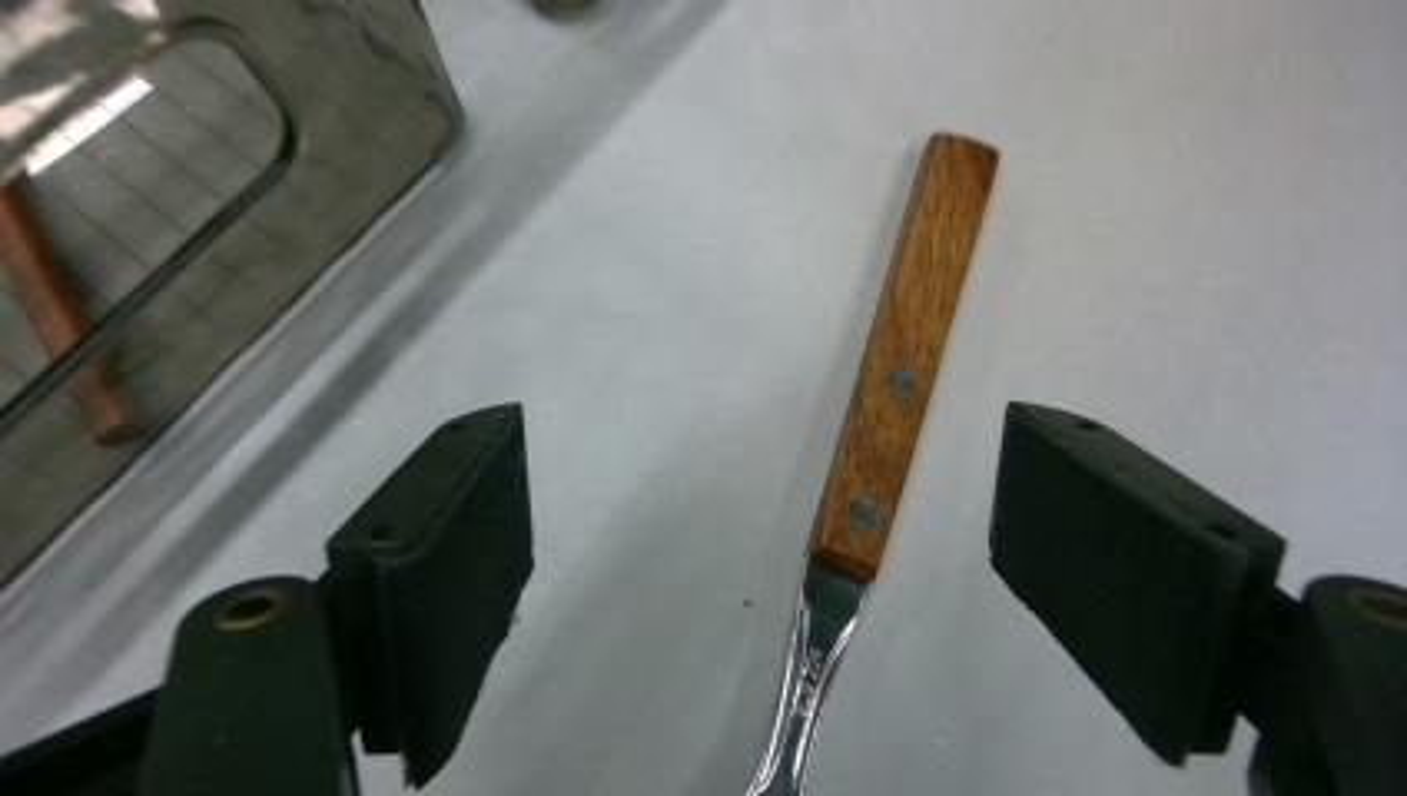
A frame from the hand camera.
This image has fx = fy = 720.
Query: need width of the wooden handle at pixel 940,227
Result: 0.6 in
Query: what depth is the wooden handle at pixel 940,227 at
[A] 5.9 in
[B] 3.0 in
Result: [A]
